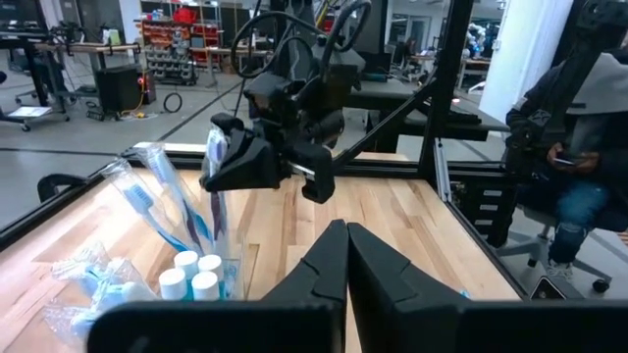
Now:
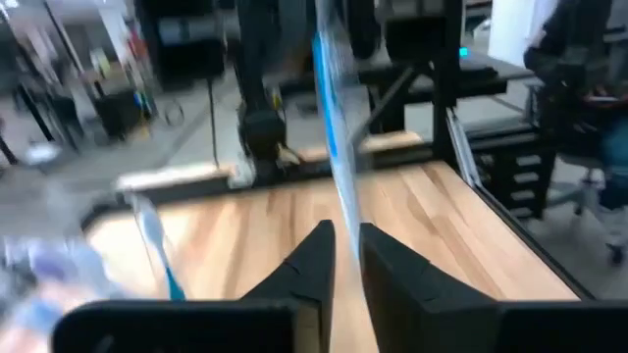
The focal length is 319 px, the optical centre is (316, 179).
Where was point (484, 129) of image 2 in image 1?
[461, 163]
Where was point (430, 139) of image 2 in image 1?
[416, 160]
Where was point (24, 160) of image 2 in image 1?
[8, 112]
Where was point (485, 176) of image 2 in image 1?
[456, 200]
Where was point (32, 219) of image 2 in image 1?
[7, 171]
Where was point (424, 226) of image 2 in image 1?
[402, 221]
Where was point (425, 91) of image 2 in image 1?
[418, 124]
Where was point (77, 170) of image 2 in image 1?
[62, 133]
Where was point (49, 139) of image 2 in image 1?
[40, 100]
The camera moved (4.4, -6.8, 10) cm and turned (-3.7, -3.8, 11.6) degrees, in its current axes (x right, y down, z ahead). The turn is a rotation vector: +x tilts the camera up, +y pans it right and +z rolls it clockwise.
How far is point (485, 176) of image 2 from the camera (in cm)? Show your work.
In image 1: (456, 200)
Lens distortion: small
With the camera's turn undone = (456, 200) rotated by (3.7, 3.8, -11.6) degrees = (481, 148)
Parallax in y = 148 - 176 = -28 px
Pixels from centre = 148 - 179 = -31 px
Depth = (focal length · move down - pixels from centre · move ahead) / parallax = (319 · (-6.8) - (-31) · 10) / (-28) = (-2169.2 - (-310)) / (-28) = -1859.2 / (-28) = 66.4 cm
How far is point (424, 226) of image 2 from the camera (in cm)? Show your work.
In image 1: (402, 221)
Lens distortion: small
With the camera's turn undone = (402, 221) rotated by (3.7, 3.8, -11.6) degrees = (429, 180)
Parallax in y = 180 - 226 = -46 px
Pixels from centre = 180 - 179 = 1 px
Depth = (focal length · move down - pixels from centre · move ahead) / parallax = (319 · (-6.8) - 1 · 10) / (-46) = (-2169.2 - 10) / (-46) = -2179.2 / (-46) = 47.4 cm
